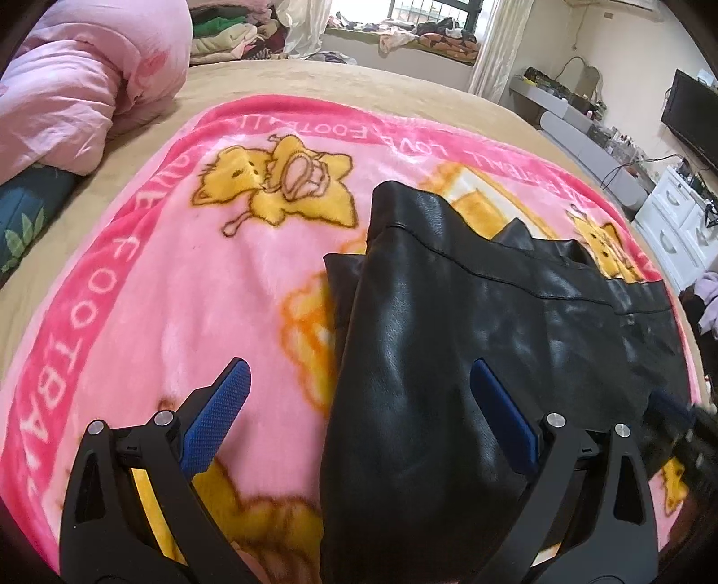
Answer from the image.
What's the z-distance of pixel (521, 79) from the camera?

approximately 173.4 cm

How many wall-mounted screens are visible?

There is one wall-mounted screen.

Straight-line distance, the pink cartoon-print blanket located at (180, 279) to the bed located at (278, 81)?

approximately 85.4 cm

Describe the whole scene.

This is a bedroom seen from a gripper's camera, with a shiny black leather-like item on a pink blanket spread over a bed. Pink bedding and piled clothes are at the upper left, and more clothes lie by a window at the back. On the right are a cluttered counter, white drawers and a dark screen on the wall.

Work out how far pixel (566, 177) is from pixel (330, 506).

approximately 77.0 cm

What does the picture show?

A gripper with blue pads reaches toward a black leather-like item lying on a pink cartoon-print blanket on a bed.

